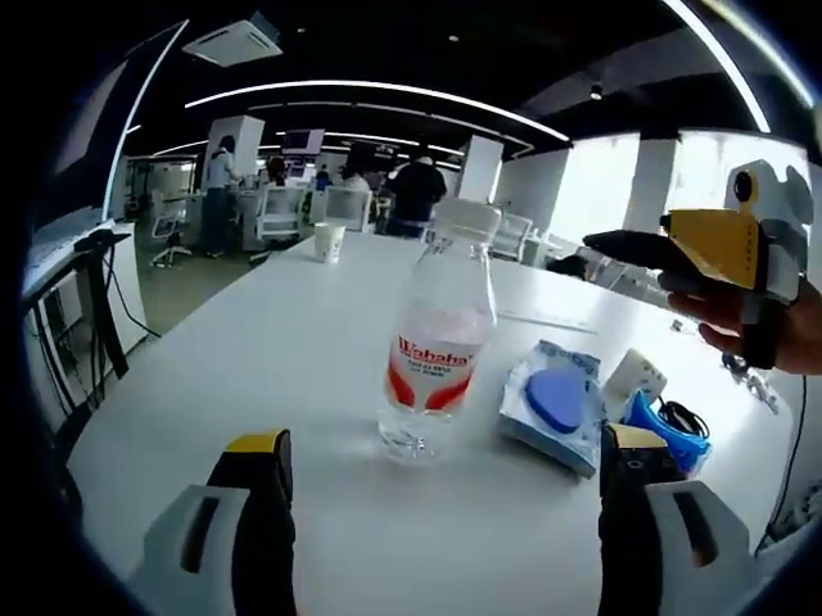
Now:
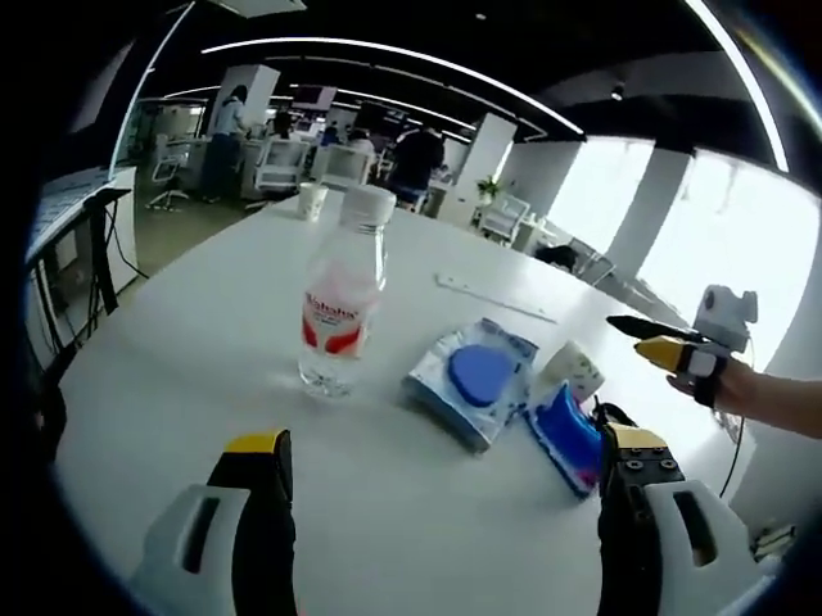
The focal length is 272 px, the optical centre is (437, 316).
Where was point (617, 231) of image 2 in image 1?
hidden
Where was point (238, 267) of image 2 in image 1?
[265, 318]
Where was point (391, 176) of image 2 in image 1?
[391, 212]
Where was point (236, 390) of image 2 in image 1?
[300, 468]
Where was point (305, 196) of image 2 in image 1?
[322, 236]
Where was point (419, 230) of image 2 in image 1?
hidden
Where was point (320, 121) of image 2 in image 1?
[310, 166]
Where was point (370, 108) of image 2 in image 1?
[360, 146]
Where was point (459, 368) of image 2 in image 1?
[539, 397]
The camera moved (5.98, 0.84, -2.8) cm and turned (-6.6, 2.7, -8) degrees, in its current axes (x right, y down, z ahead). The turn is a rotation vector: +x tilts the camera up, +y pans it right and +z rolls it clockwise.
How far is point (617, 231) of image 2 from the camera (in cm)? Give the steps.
Match in image 1: hidden, so can't triangulate
Depth by eye ≈ 271.9 cm
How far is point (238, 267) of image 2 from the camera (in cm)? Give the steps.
Match in image 1: (265, 318)
Lens distortion: too large to triangulate
Depth by eye ≈ 31.9 cm
